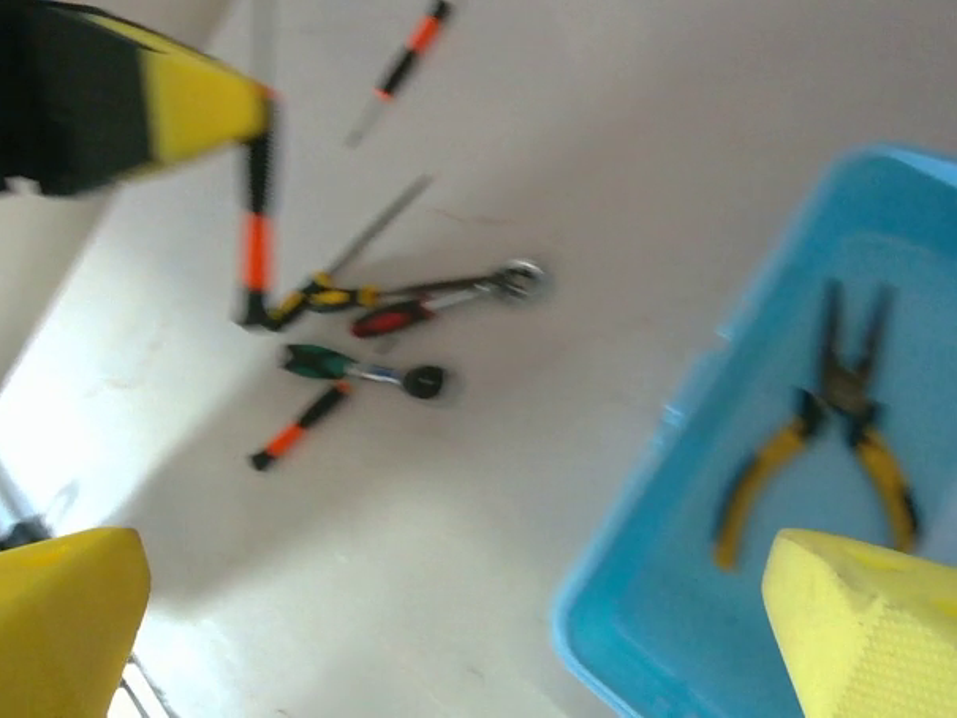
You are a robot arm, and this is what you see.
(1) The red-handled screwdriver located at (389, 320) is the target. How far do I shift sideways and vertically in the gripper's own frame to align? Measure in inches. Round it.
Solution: 2 in to the left, 4 in down
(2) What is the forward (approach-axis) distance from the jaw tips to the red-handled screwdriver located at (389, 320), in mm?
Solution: around 324 mm
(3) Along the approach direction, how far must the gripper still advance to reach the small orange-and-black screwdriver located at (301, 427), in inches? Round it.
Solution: around 12 in
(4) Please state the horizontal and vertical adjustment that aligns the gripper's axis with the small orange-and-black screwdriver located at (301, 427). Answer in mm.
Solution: 110 mm to the left, 186 mm down
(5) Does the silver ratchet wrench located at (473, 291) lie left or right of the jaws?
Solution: right
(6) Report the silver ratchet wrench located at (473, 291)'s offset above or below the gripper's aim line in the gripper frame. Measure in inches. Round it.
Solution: 3 in down
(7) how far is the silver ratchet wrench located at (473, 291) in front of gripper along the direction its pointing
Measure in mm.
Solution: around 315 mm
